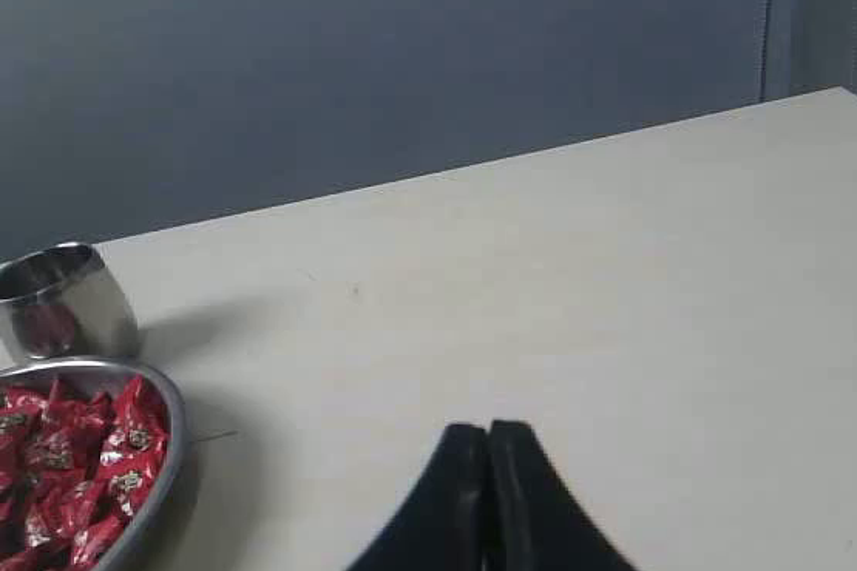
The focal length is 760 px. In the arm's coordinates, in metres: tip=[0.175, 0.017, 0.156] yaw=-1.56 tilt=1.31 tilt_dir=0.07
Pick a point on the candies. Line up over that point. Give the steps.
Candies: at (77, 476)
Going straight down, the gripper lands: below the image
Gap right in the image ≈ -0.257 m
Gap up in the image ≈ 0.190 m
Image right, in the arm's axes = (cos(yaw), sin(yaw)) = (cos(-1.56), sin(-1.56)) = (0.011, -1.000)
Image up, in the arm's axes = (-sin(yaw), cos(yaw)) = (1.000, 0.011)
Move = gap right * image right + gap up * image up = -0.257 * (0.011, -1.000) + 0.190 * (1.000, 0.011) = (0.187, 0.259) m
New position = tip + move = (0.175, 0.017) + (0.187, 0.259) = (0.362, 0.276) m
Length of the move = sqrt(0.187^2 + 0.259^2) = 0.319 m
Lined up already (within 0.02 m)? 0.319 >= 0.02, so no
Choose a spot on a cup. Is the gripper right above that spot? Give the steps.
Cup: at (65, 300)
Going straight down, the gripper lands: below the image
Gap right in the image ≈ -0.284 m
Gap up in the image ≈ 0.286 m
Image right, in the arm's axes = (cos(yaw), sin(yaw)) = (cos(-1.56), sin(-1.56)) = (0.011, -1.000)
Image up, in the arm's axes = (-sin(yaw), cos(yaw)) = (1.000, 0.011)
Move = gap right * image right + gap up * image up = -0.284 * (0.011, -1.000) + 0.286 * (1.000, 0.011) = (0.283, 0.287) m
New position = tip + move = (0.175, 0.017) + (0.283, 0.287) = (0.458, 0.304) m
Length of the move = sqrt(0.283^2 + 0.287^2) = 0.403 m
Lined up (within 0.02 m)? 0.403 >= 0.02, so no
